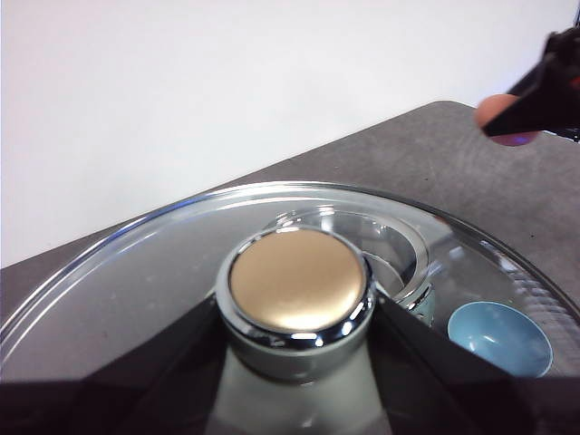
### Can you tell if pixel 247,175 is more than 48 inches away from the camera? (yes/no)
no

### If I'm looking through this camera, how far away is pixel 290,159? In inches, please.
In camera coordinates, pixel 290,159 has a depth of 39.5 inches.

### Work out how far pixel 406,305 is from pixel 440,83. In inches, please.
The vector from pixel 406,305 to pixel 440,83 has a length of 38.1 inches.

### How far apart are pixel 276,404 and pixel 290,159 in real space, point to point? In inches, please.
Going straight from pixel 276,404 to pixel 290,159 covers 36.2 inches.

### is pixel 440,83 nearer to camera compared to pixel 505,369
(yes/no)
no

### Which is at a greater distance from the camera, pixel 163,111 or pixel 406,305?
For pixel 163,111 versus pixel 406,305, the deeper object is pixel 163,111.

